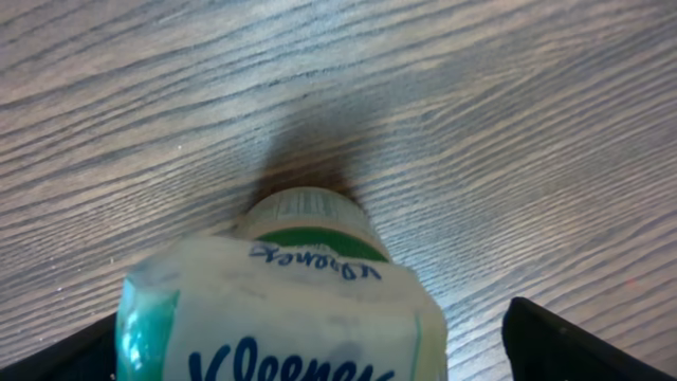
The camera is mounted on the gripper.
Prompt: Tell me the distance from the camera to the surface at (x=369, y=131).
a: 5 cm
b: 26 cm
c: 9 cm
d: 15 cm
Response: d

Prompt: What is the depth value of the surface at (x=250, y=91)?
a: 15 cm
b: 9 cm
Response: a

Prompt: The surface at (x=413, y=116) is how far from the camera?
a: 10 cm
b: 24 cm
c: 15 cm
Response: c

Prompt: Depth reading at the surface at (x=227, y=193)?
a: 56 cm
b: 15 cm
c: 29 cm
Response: b

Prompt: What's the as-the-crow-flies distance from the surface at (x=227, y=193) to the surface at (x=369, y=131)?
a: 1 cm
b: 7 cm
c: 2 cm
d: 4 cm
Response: b

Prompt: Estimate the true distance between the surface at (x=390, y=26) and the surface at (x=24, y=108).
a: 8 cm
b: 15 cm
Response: b

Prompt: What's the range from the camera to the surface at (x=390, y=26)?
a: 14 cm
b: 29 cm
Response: a

